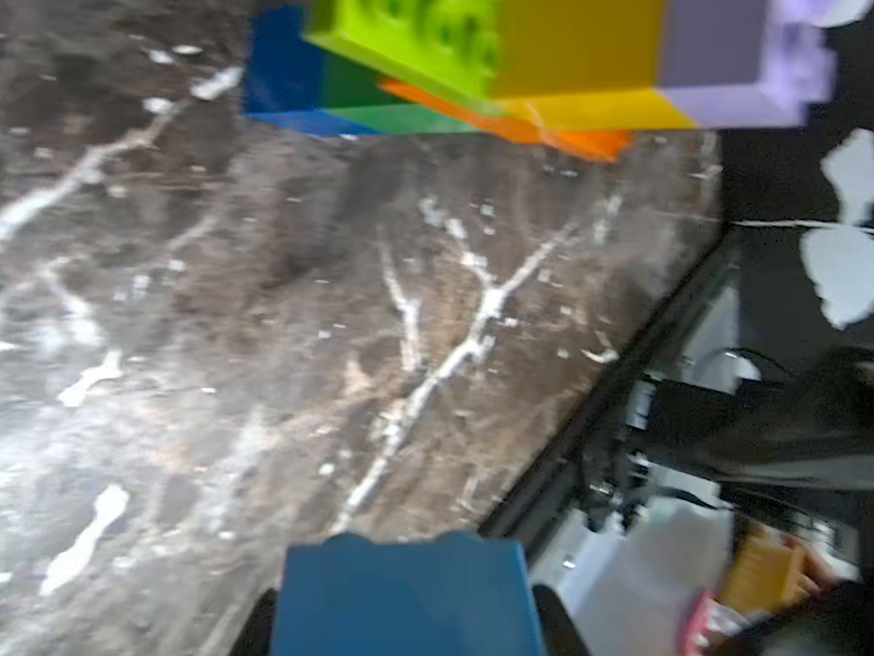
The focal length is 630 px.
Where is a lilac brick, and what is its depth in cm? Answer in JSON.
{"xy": [742, 58], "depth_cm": 11.1}
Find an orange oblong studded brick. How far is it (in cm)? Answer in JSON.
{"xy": [611, 148], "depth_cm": 19.7}
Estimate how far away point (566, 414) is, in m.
0.42
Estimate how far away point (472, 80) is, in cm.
13.8
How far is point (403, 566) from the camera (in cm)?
8.1
